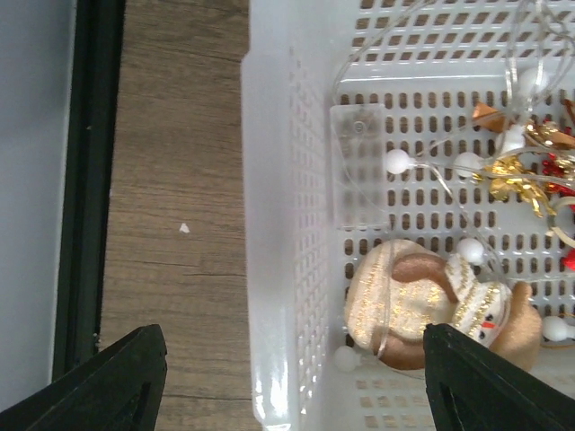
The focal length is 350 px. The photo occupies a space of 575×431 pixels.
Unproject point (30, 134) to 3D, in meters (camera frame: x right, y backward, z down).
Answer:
(-0.188, -0.251, -0.061)

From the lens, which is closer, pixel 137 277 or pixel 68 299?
pixel 137 277

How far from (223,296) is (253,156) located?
135 mm

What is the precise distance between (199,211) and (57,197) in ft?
0.450

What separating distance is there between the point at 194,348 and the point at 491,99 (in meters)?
0.259

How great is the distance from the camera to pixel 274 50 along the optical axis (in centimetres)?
13.2

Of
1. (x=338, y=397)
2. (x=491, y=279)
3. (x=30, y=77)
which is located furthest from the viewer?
(x=30, y=77)

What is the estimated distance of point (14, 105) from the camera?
0.235m

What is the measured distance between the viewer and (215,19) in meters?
0.234

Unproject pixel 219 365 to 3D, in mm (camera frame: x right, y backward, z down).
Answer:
(-50, -243, 102)

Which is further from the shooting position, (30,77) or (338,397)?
(30,77)

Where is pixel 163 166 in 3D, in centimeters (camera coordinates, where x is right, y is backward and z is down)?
(-8.6, -23.8, -3.5)

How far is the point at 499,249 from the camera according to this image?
231mm

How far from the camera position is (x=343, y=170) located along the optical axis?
232 mm

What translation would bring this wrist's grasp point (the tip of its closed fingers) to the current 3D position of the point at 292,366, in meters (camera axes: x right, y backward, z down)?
(0.000, -0.046, 0.025)

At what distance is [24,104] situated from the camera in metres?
0.243

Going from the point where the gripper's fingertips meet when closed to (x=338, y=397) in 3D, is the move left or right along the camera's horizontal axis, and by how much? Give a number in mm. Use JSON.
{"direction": "right", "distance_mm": 27}

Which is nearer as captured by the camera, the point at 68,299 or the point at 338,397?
the point at 338,397

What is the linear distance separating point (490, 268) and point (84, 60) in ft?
1.096

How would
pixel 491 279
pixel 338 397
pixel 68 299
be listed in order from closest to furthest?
pixel 338 397
pixel 491 279
pixel 68 299

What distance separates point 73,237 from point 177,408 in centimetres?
15.2

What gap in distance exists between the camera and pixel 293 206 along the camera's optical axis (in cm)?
14.2

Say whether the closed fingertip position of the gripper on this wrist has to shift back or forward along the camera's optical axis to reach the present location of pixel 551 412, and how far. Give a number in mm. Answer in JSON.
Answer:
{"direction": "back", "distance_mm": 43}

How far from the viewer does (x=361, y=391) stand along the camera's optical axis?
0.209 m

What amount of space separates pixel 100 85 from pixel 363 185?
0.700 ft

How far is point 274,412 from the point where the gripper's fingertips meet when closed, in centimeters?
6.1

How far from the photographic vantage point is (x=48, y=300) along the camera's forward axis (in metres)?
0.284
